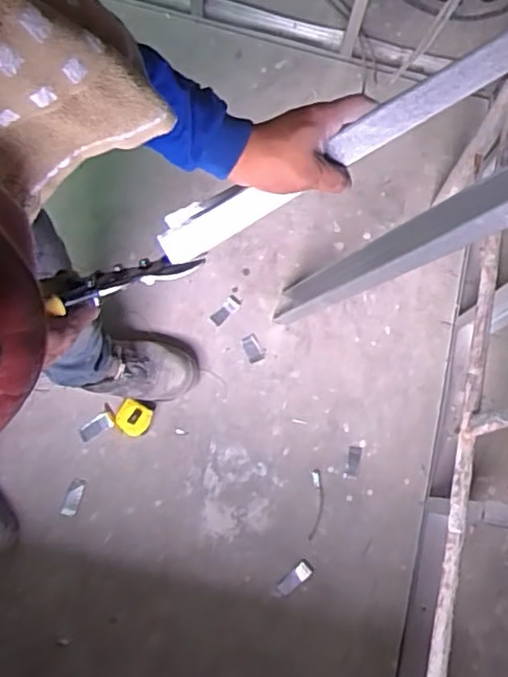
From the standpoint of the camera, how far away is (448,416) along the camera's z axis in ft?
4.566

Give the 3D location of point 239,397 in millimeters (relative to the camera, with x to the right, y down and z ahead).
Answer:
(-31, 128, 1424)

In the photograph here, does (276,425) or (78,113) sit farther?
(276,425)

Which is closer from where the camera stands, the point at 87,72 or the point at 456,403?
the point at 87,72

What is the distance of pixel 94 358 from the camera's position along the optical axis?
1256 mm

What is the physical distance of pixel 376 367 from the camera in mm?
1423

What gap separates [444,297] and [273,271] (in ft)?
1.292

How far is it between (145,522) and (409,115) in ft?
3.602

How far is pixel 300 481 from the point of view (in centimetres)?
138.2

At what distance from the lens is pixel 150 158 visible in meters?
1.545

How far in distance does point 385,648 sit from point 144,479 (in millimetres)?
589

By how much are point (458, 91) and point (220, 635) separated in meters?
1.188

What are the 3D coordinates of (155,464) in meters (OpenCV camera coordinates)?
(-0.209, 0.267, 1.413)

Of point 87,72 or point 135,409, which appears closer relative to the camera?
point 87,72

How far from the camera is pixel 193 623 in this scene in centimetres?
137.1

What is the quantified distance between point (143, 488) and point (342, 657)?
0.520 metres

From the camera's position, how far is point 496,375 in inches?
56.43

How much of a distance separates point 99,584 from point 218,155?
113.7cm

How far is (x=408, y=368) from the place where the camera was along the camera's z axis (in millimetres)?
1414

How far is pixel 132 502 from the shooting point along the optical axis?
55.53 inches

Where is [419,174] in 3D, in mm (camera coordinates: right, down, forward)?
(394, -389, 1488)
